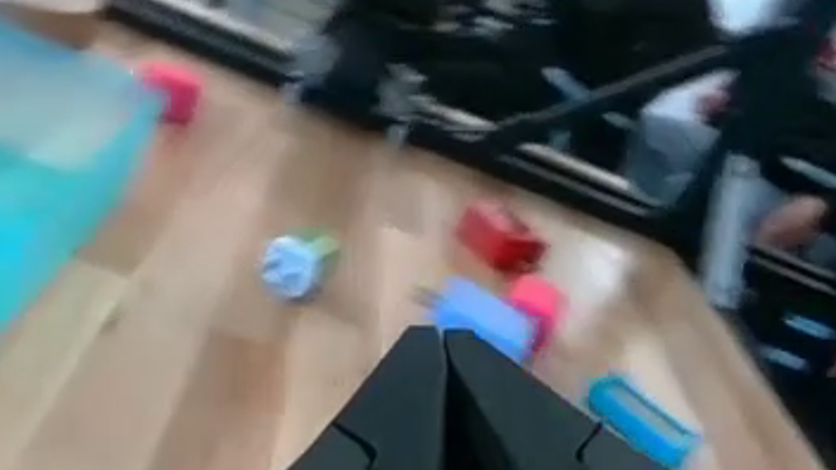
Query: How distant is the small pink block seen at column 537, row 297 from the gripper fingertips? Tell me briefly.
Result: approx 39.9 cm
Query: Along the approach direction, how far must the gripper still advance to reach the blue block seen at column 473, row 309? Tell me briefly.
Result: Roughly 31.4 cm.
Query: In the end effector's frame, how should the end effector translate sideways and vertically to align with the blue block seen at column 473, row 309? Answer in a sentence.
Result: Move the gripper 5.1 cm to the right and 13.7 cm down.
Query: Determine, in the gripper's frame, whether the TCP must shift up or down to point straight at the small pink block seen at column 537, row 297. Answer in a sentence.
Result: Move the gripper down.
